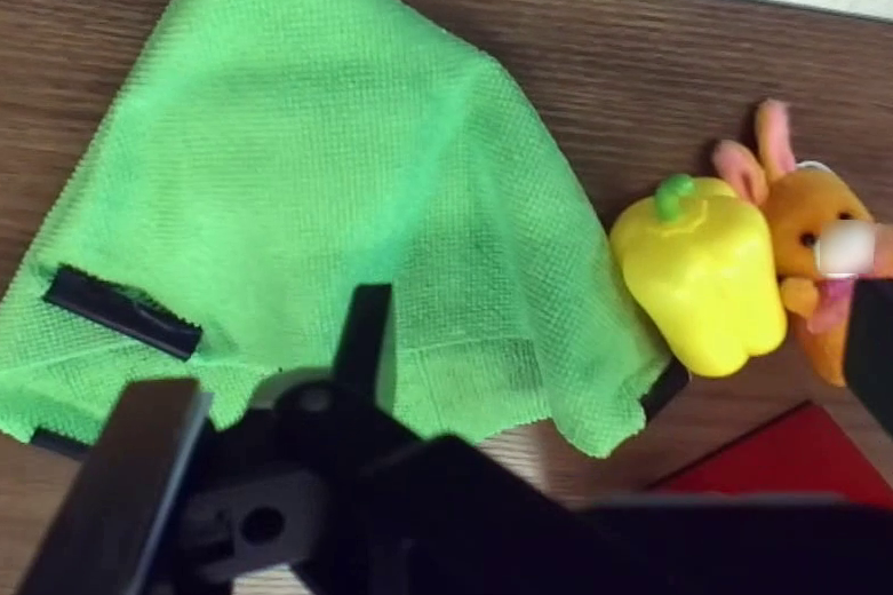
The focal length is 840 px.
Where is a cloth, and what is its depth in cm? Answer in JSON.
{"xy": [324, 157], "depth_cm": 24.7}
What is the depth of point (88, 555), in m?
0.09
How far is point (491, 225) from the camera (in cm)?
25.5
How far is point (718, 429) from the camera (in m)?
0.31
